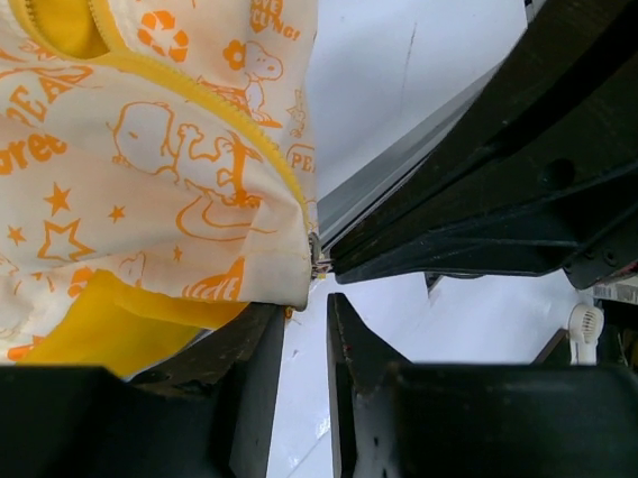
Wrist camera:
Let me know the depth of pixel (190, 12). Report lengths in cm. That's 24.7 cm.
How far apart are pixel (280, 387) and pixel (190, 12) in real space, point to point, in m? That's roughly 0.279 m.
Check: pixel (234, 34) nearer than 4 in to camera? Nope
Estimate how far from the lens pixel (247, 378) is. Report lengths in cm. Estimated at 9.5 cm.
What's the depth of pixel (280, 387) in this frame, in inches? Roughly 14.4 in from the viewpoint.
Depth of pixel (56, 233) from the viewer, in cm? Maybe 16.4 cm.
